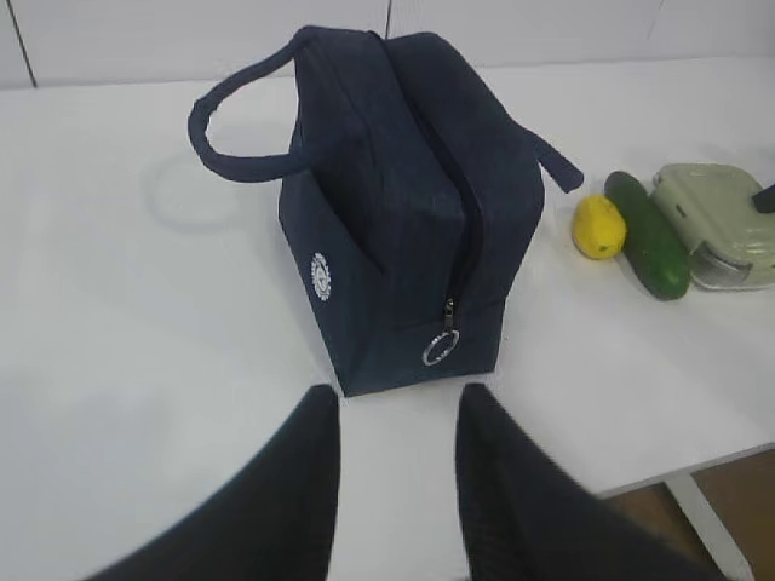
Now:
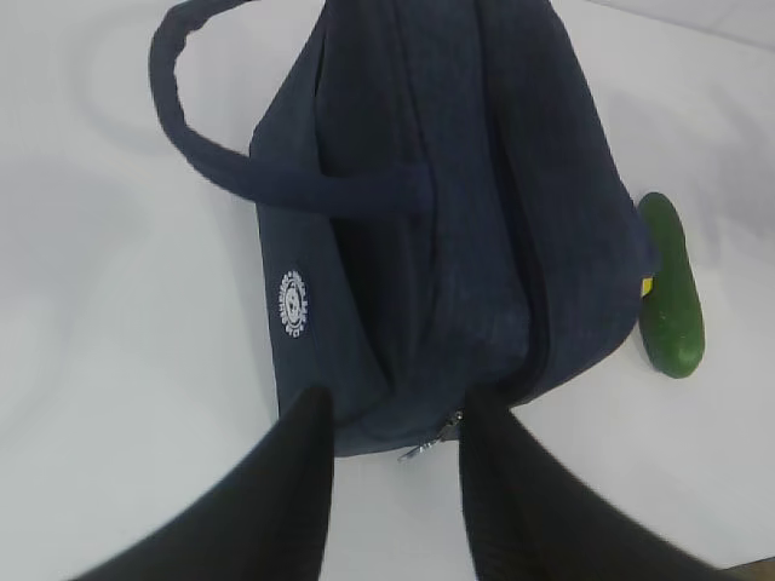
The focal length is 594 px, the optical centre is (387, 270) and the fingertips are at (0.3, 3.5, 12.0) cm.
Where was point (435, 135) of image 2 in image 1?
[362, 101]
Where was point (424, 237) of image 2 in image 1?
[367, 151]
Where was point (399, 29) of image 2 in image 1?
[329, 59]
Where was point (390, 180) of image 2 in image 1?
[337, 126]
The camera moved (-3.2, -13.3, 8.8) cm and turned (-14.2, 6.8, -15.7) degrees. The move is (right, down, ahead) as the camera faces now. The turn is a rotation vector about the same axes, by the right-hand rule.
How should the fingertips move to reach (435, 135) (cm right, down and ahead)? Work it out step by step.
Match in image 1: (362, 101)
Lens distortion: small
Without the rotation = (362, 101) rotated by (14.2, -6.8, 15.7) degrees = (359, -85)
Parallax in y = -85 - 135 = -220 px
Pixels from centre = -85 - 270 = -355 px
Depth = (focal length * move down - pixels from centre * move ahead) / parallax = (594 * (-13.3) - (-355) * 8.8) / (-220) = (-7900.2 - (-3124)) / (-220) = -4776.2 / (-220) = 21.7 cm
Right of the camera = (x - centre x) * depth / focal length = (435 - 387) * 21.7 / 594 = 1.8 cm
Down from the camera = (y - centre y) * depth / focal length = (135 - 270) * 21.7 / 594 = -4.9 cm
From the fingertips = (right, down, depth) - fingertips = (1.8, -4.9, 21.7) - (0.3, 3.5, 12.0) = (1.5, -8.4, 9.7) cm
Between the fingers? no
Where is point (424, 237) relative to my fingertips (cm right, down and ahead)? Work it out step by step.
Match in image 1: (367, 151)
Lens distortion: small
Without the rotation = (367, 151) rotated by (14.2, -6.8, 15.7) degrees = (349, -25)
Parallax in y = -25 - 237 = -262 px
Pixels from centre = -25 - 270 = -295 px
Depth = (focal length * move down - pixels from centre * move ahead) / parallax = (594 * (-13.3) - (-295) * 8.8) / (-262) = (-7900.2 - (-2596)) / (-262) = -5304.2 / (-262) = 20.2 cm
Right of the camera = (x - centre x) * depth / focal length = (424 - 387) * 20.2 / 594 = 1.3 cm
Down from the camera = (y - centre y) * depth / focal length = (237 - 270) * 20.2 / 594 = -1.1 cm
From the fingertips = (right, down, depth) - fingertips = (1.3, -1.1, 20.2) - (0.3, 3.5, 12.0) = (1.0, -4.6, 8.2) cm
Between the fingers? no
